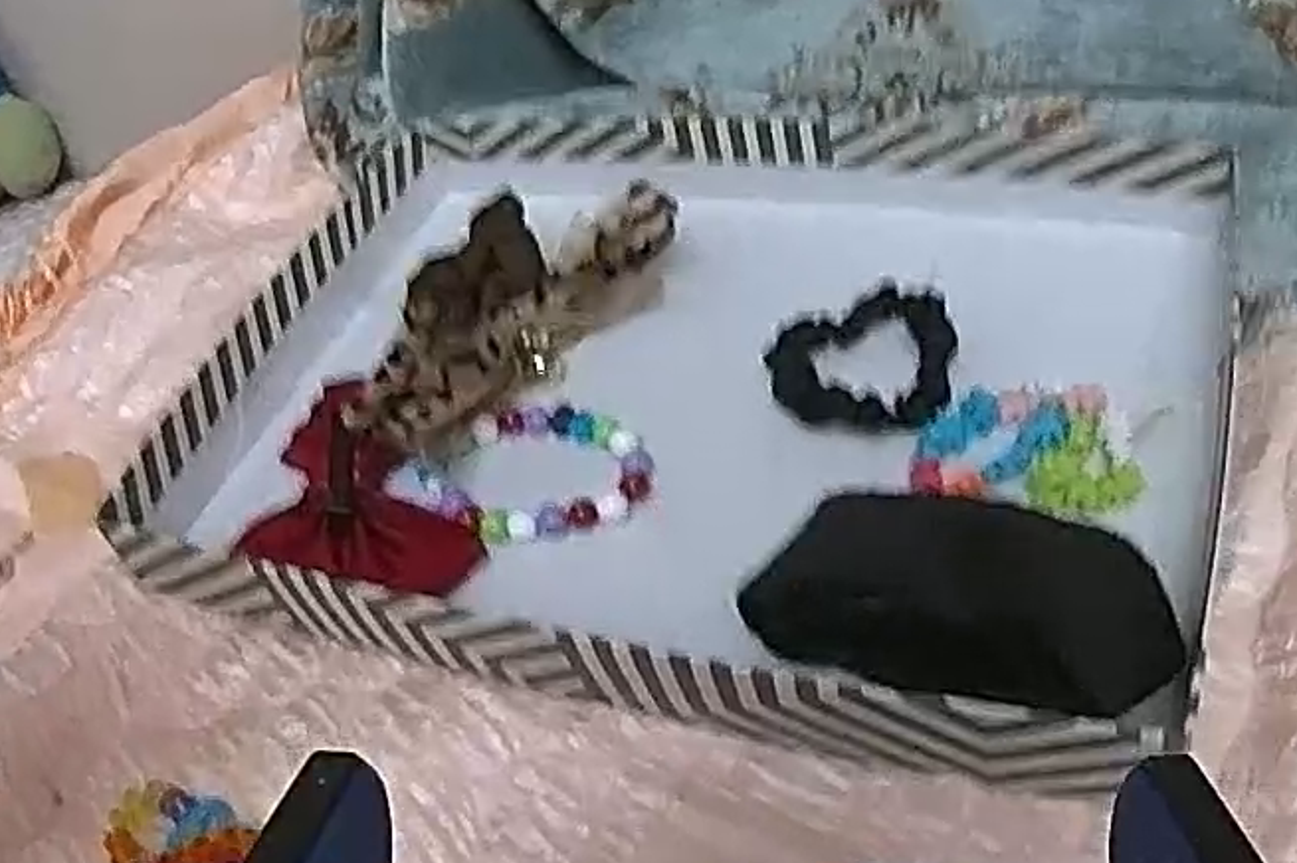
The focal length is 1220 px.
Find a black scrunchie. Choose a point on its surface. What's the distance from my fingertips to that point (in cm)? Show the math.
Where the fingertips would meet: at (742, 796), depth ~ 12.9 cm
Black scrunchie: at (793, 365), depth ~ 38.2 cm
Ahead = object depth - fingertip depth = 38.2 - 12.9 = 25.3 cm
Right of the fingertips ~ 1.8 cm
Down from the fingertips ~ -6.6 cm
Distance = sqrt(ahead**2 + right**2 + down**2) = sqrt(25.3**2 + 1.8**2 + (-6.6)**2) = 26.2 cm
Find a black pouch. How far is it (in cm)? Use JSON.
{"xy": [957, 596], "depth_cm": 27.9}
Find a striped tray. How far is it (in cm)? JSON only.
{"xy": [824, 713], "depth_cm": 27.4}
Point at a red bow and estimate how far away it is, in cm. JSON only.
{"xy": [363, 535], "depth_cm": 35.7}
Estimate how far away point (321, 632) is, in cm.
34.2
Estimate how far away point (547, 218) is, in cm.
47.6
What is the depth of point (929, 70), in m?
0.450
